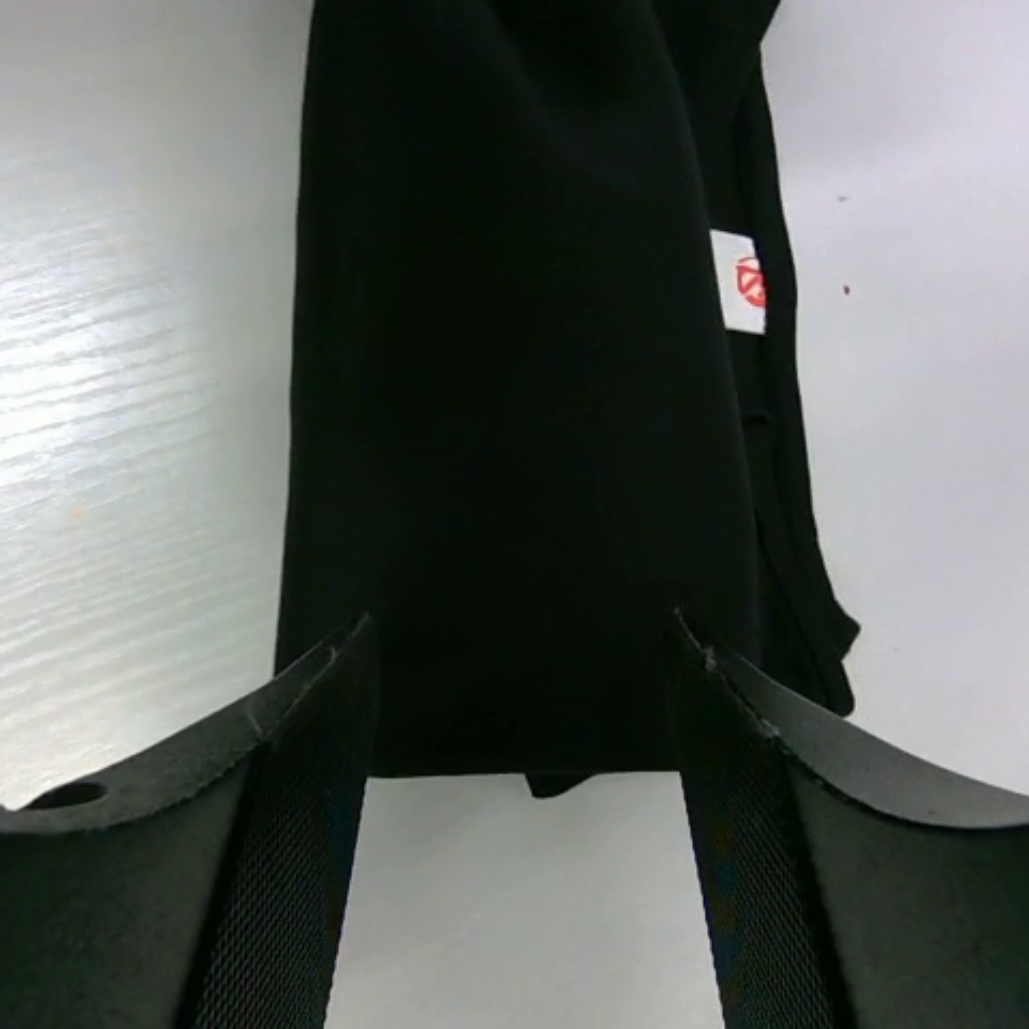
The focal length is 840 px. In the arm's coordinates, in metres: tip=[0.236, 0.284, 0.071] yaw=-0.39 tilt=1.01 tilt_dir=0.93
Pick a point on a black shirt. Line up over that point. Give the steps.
Black shirt: pixel (511, 386)
Going straight down, the gripper lands at: (474, 628)
Gap right in the image: about 0.008 m
Gap up in the image: about 0.052 m
Image right, in the arm's axes = (cos(yaw), sin(yaw)) = (cos(-0.39), sin(-0.39)) = (0.925, -0.380)
Image up, in the arm's axes = (-sin(yaw), cos(yaw)) = (0.380, 0.925)
Move = gap right * image right + gap up * image up = 0.008 * (0.925, -0.380) + 0.052 * (0.380, 0.925) = (0.027, 0.045) m
New position = tip + move = (0.236, 0.284) + (0.027, 0.045) = (0.263, 0.329) m
Length of the move = sqrt(0.027^2 + 0.045^2) = 0.052 m
Lined up already (within 0.02 m)? 0.052 >= 0.02, so no
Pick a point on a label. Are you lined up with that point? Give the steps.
Label: pixel (747, 275)
Going straight down, the gripper lands at: (474, 628)
Gap right in the image: about 0.095 m
Gap up in the image: about 0.101 m
Image right, in the arm's axes = (cos(yaw), sin(yaw)) = (cos(-0.39), sin(-0.39)) = (0.925, -0.380)
Image up, in the arm's axes = (-sin(yaw), cos(yaw)) = (0.380, 0.925)
Move = gap right * image right + gap up * image up = 0.095 * (0.925, -0.380) + 0.101 * (0.380, 0.925) = (0.126, 0.057) m
New position = tip + move = (0.236, 0.284) + (0.126, 0.057) = (0.362, 0.341) m
Length of the move = sqrt(0.126^2 + 0.057^2) = 0.138 m
Lined up (within 0.02 m)? 0.138 >= 0.02, so no
